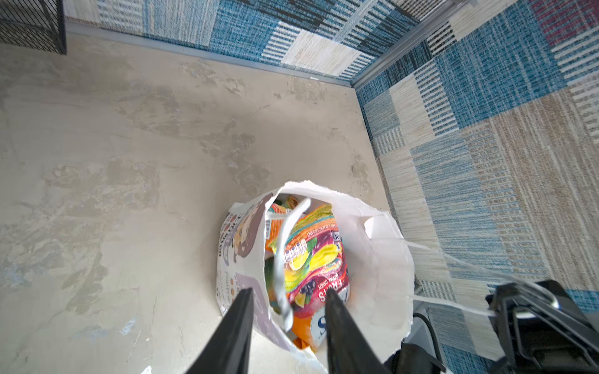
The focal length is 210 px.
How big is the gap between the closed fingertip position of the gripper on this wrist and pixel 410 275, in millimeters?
265

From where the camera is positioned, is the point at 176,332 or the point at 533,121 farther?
the point at 533,121

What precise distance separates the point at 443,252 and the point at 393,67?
1.960 feet

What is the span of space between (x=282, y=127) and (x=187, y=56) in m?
0.257

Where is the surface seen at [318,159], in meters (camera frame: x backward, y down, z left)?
(-0.602, -0.058, -0.088)

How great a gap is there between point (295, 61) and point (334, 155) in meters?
0.292

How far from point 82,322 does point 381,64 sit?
942 millimetres

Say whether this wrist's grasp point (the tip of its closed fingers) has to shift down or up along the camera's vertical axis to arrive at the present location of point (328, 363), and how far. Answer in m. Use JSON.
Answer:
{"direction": "down", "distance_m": 0.018}

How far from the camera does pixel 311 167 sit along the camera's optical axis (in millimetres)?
579

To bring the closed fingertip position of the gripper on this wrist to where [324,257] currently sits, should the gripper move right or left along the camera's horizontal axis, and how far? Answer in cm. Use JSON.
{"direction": "right", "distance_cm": 4.9}

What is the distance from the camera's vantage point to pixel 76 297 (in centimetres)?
28.5

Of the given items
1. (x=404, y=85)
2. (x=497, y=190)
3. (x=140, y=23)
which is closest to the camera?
(x=140, y=23)

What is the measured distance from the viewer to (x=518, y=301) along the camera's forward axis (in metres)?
0.177

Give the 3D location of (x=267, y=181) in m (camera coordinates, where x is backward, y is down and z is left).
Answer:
(-0.492, 0.002, 0.047)

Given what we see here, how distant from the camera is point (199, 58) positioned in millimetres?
475

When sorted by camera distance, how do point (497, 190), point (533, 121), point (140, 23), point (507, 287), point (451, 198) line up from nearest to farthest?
1. point (507, 287)
2. point (140, 23)
3. point (533, 121)
4. point (497, 190)
5. point (451, 198)

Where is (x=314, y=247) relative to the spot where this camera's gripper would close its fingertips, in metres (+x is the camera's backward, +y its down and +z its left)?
(-0.174, 0.030, -0.035)

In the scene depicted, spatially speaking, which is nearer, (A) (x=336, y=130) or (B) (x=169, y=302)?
(B) (x=169, y=302)

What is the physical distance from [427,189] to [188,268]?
710mm

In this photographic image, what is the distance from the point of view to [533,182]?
1.601 ft

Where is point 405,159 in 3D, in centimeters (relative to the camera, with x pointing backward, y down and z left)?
(-72.4, -6.8, -41.0)

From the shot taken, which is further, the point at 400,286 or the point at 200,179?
the point at 200,179

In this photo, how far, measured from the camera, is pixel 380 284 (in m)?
0.309

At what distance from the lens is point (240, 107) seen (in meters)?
0.501

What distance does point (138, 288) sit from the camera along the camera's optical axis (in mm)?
322

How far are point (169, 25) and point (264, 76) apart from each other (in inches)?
8.97

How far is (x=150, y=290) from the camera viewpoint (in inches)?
12.94
